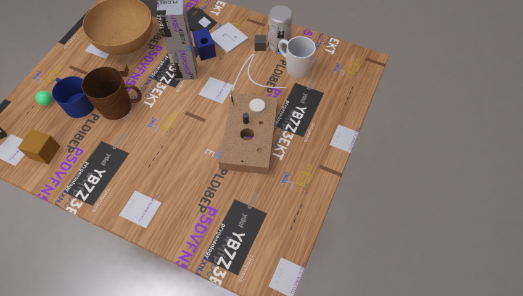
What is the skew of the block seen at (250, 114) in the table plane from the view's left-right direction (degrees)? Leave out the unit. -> 83
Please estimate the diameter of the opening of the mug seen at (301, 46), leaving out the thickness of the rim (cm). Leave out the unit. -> 7
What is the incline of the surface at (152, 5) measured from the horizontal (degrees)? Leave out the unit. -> 45
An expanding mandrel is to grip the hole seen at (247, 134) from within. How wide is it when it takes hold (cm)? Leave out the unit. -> 4
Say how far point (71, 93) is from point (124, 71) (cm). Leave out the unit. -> 15
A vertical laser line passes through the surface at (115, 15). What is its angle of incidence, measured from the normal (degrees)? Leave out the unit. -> 54
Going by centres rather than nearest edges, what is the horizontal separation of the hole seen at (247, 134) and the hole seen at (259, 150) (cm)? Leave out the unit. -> 6
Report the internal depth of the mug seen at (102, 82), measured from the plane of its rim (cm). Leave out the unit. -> 10
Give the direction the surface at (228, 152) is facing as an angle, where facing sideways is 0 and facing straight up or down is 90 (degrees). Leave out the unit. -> 90
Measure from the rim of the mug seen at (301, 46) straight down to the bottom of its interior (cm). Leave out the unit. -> 8
